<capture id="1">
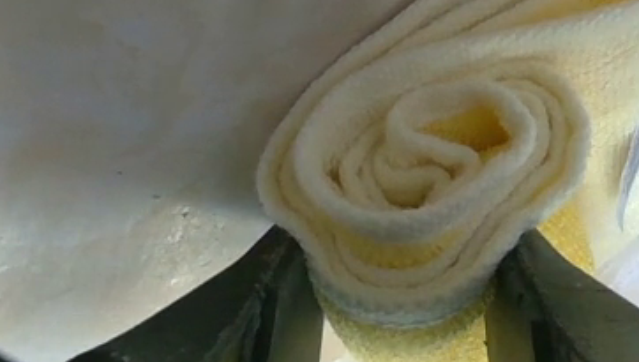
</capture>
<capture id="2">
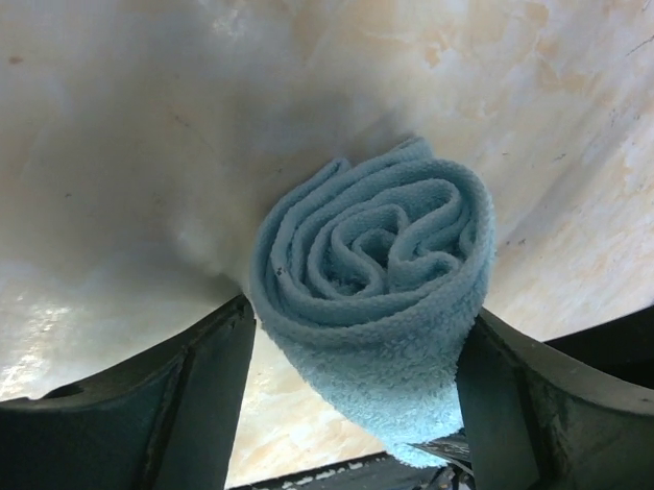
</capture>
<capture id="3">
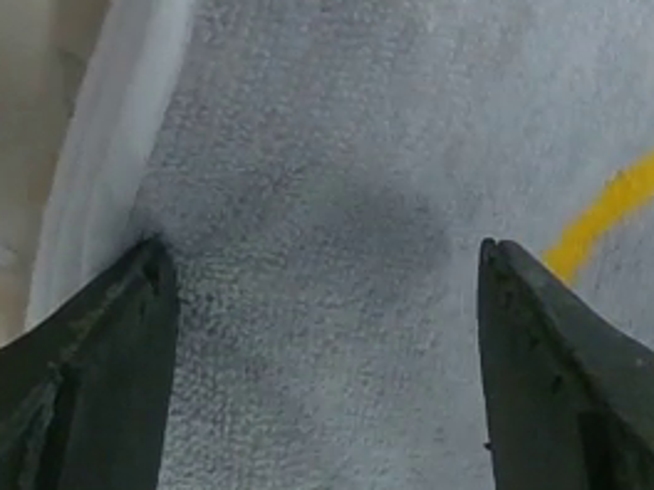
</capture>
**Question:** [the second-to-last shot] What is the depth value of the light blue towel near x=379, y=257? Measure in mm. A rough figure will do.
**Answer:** About 129 mm.

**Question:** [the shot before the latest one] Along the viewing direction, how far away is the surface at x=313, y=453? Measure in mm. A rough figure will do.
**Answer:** Looks like 266 mm.

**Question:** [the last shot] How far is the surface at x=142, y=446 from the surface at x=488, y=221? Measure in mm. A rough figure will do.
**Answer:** That's roughly 73 mm.

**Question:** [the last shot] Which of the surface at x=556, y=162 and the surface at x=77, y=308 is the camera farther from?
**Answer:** the surface at x=556, y=162

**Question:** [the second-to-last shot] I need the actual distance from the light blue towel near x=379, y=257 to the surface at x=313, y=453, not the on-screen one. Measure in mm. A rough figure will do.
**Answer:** approx 183 mm

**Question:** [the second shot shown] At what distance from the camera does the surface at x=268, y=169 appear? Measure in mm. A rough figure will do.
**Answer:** It's 124 mm away.

